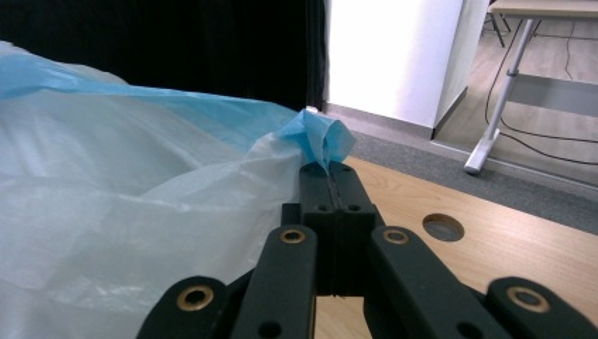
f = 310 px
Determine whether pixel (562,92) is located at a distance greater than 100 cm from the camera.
Yep
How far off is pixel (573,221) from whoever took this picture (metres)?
1.223 m
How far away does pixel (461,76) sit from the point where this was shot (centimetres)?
191.9 cm
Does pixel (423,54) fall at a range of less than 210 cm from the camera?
Yep
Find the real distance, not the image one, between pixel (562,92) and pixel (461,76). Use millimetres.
586 mm
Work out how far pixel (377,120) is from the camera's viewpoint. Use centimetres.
187.2 cm
